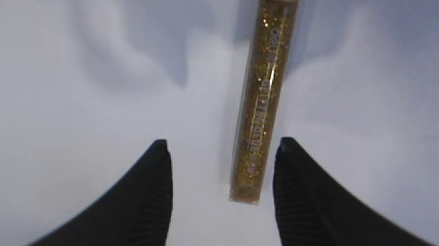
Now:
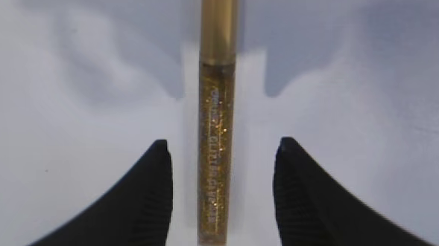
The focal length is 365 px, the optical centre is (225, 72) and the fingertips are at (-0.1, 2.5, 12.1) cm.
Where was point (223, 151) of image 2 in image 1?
[273, 98]
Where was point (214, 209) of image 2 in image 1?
[254, 159]
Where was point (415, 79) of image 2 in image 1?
out of view
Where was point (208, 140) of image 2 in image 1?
[260, 83]
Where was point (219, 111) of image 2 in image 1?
[276, 53]
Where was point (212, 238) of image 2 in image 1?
[247, 192]
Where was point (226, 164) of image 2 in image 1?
[272, 112]
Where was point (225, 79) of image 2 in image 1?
[286, 19]
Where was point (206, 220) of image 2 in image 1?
[244, 170]
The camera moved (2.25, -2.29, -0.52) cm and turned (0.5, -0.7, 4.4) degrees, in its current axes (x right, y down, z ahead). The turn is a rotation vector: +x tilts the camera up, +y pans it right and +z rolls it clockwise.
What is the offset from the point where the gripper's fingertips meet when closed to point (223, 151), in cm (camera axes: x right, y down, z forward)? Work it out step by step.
Match in image 1: (273, 98)
Lens distortion: small
Corrected for the turn = (273, 98) rotated by (-0.5, 0.7, -4.4) degrees = (280, 97)
Disparity in x = 280 − 223 = 57 px
Pixels from centre = 280 − 225 = 55 px
Depth = (focal length × move right − pixels from centre × move ahead) ÷ disparity = (365 × 2.25 − 55 × (-0.52)) ÷ 57 = (821.25 − (-28.6)) ÷ 57 = 849.85 ÷ 57 = 14.9 cm
Right of the camera = (x − centre x) × depth ÷ focal length = (223 − 225) × 14.9 ÷ 365 = -0.1 cm
Down from the camera = (y − centre y) × depth ÷ focal length = (151 − 72) × 14.9 ÷ 365 = 3.2 cm
Offset = (right, down, depth) − fingertips = (-0.1, 3.2, 14.9) − (-0.1, 2.5, 12.1) = (0.0, 0.7, 2.8) cm
Between the fingers? no
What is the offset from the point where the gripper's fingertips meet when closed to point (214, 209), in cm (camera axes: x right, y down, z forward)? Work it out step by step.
Match in image 1: (254, 159)
Lens distortion: small
Corrected for the turn = (254, 159) rotated by (-0.5, 0.7, -4.4) degrees = (265, 160)
Disparity in x = 265 − 214 = 51 px
Pixels from centre = 265 − 225 = 40 px
Depth = (focal length × move right − pixels from centre × move ahead) ÷ disparity = (365 × 2.25 − 40 × (-0.52)) ÷ 51 = (821.25 − (-20.8)) ÷ 51 = 842.05 ÷ 51 = 16.5 cm
Right of the camera = (x − centre x) × depth ÷ focal length = (214 − 225) × 16.5 ÷ 365 = -0.5 cm
Down from the camera = (y − centre y) × depth ÷ focal length = (209 − 72) × 16.5 ÷ 365 = 6.2 cm
Offset = (right, down, depth) − fingertips = (-0.5, 6.2, 16.5) − (-0.1, 2.5, 12.1) = (-0.4, 3.7, 4.4) cm
Between the fingers? no
